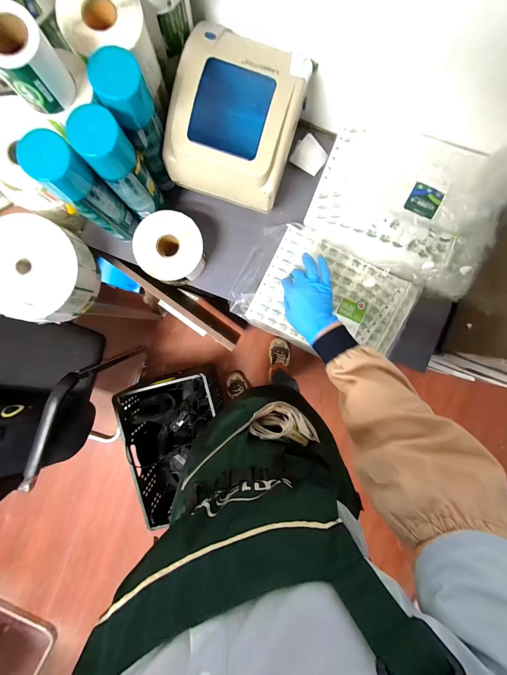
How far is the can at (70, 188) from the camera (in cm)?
42.2
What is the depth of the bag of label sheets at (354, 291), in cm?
54.9
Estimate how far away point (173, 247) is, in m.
0.492
